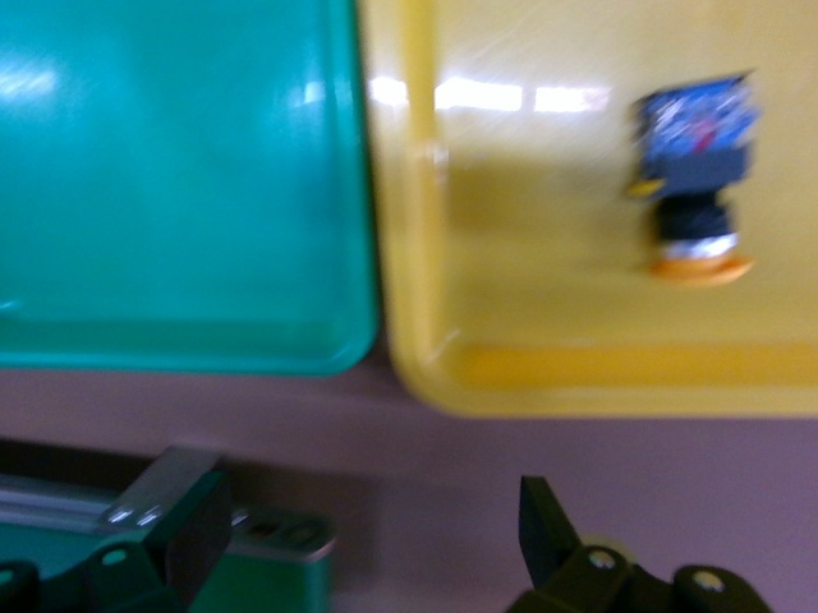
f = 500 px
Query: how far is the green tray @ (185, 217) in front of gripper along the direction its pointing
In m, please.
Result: 0.101 m
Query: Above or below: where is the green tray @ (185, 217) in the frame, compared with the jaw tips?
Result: above
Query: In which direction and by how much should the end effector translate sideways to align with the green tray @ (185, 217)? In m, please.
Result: left 0.104 m
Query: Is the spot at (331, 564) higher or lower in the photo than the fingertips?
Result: lower
